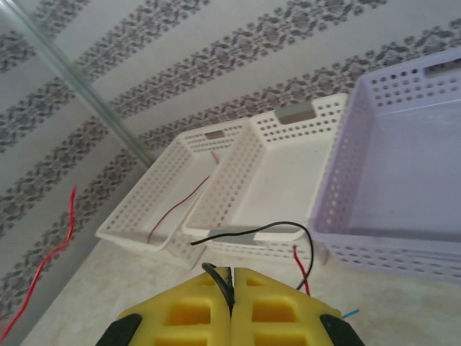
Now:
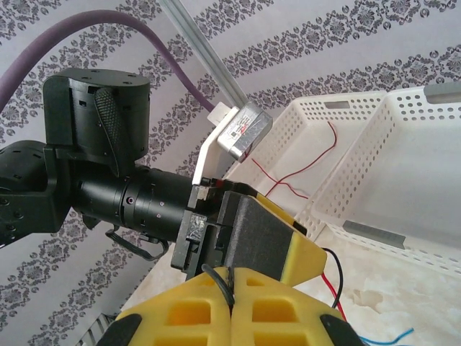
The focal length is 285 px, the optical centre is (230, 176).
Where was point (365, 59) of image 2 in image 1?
[231, 93]
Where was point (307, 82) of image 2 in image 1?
[189, 118]
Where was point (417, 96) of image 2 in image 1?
[272, 119]
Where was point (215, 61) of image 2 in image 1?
[101, 103]
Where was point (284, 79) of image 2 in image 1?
[169, 117]
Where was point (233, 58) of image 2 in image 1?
[118, 100]
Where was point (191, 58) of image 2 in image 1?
[73, 100]
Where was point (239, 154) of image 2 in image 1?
moved
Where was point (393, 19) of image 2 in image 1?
[243, 58]
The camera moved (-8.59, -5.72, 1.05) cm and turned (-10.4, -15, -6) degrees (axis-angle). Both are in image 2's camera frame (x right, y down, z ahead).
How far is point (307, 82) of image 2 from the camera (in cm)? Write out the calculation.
In image 1: (189, 118)
Lens distortion: small
Corrected for the turn = (189, 118) rotated by (10.4, 15, 6) degrees = (273, 61)
Disparity in x = 273 - 307 = -34 px
Pixels from centre = 273 - 230 = 43 px
Depth = (focal length * move right - pixels from centre * move ahead) / disparity = (285 * (-8.59) - 43 * 1.05) / (-34) = (-2448.15 - 45.15) / (-34) = -2493.3 / (-34) = 73.3 cm
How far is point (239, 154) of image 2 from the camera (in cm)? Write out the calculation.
In image 1: it moved, so can't triangulate
Estimated depth ~ 21.4 cm
